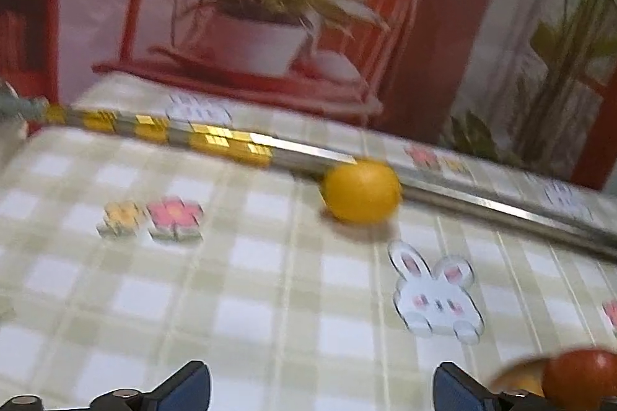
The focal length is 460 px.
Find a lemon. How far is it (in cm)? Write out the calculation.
Location: (360, 192)
Endpoints: (321, 192), (401, 192)
Size in the image = 401 - 321 = 80 px
Physical size ≈ 6.3 cm
Distance = focal length × physical size / size in the image = 460 × 6.3 / 80 = 36.2 cm
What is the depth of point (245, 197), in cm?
37.9
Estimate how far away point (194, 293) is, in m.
0.29
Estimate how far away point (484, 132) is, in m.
0.76
